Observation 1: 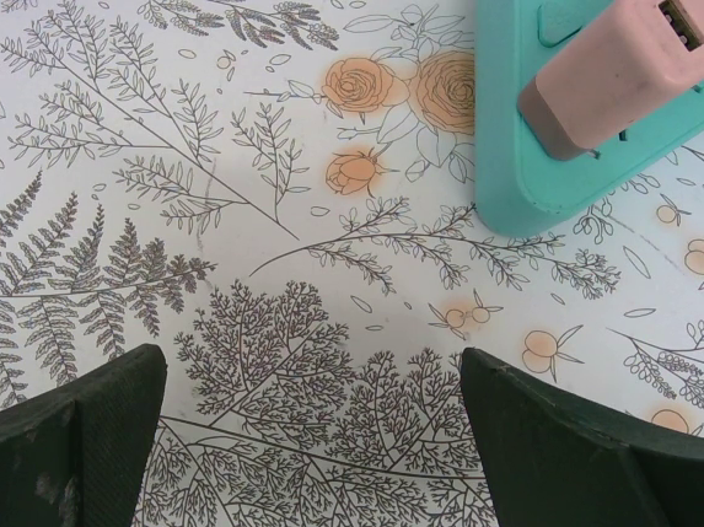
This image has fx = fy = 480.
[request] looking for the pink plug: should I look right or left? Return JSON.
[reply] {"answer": "right"}
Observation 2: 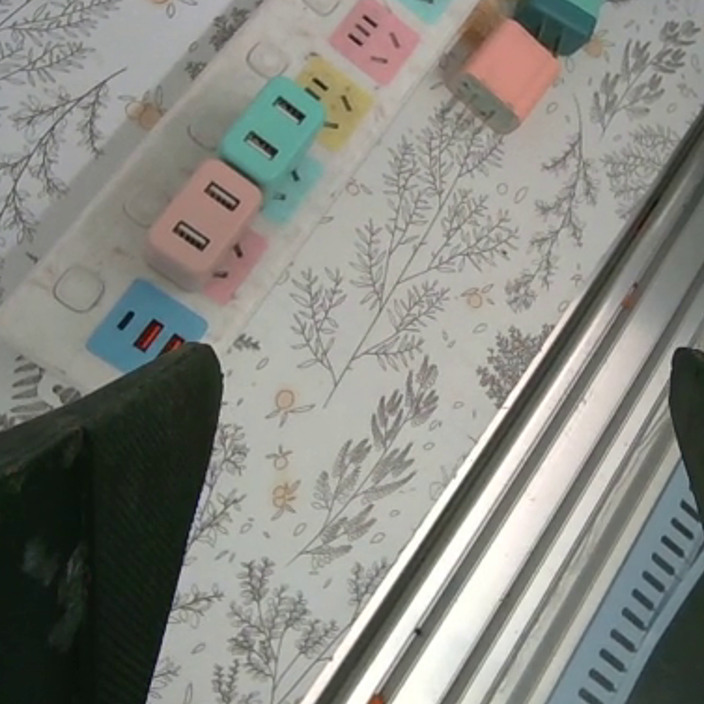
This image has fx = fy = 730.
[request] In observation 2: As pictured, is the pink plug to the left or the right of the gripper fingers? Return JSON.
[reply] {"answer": "right"}
